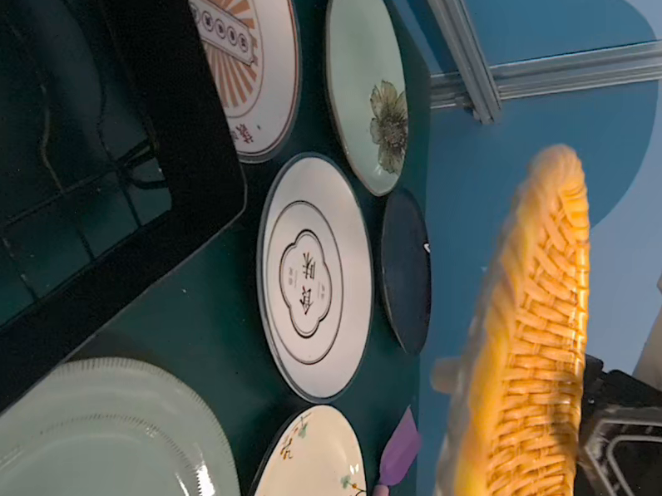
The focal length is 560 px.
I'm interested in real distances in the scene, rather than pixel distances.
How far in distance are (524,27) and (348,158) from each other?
390mm

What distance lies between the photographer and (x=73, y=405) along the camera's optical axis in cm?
27.7

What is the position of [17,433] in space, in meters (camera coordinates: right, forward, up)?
(-0.129, 0.251, -0.075)

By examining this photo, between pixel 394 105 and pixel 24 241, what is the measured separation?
491 mm

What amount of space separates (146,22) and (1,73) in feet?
0.23

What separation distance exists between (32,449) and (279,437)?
199 millimetres

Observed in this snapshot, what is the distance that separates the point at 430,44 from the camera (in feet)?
2.62

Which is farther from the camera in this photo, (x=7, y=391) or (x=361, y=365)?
(x=361, y=365)

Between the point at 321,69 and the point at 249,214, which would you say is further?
the point at 321,69

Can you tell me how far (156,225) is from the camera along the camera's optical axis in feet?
1.11

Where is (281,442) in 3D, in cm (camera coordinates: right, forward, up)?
(-3.6, 43.1, -14.3)

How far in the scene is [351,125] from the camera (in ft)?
1.92

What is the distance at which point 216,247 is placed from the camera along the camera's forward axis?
1.311ft

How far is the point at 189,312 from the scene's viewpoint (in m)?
0.37

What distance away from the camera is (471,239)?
2.838ft

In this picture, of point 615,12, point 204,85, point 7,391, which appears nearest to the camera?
point 7,391

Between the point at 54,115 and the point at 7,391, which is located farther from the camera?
the point at 54,115

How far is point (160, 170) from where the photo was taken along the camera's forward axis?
0.35 m

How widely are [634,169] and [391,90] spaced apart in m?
0.39

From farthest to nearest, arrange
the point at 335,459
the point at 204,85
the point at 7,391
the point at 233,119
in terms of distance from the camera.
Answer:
the point at 335,459
the point at 233,119
the point at 204,85
the point at 7,391

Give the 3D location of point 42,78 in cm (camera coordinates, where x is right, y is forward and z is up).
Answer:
(-12.5, 29.3, 6.7)

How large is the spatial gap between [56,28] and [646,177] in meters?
0.75

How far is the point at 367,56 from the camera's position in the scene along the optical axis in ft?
2.06
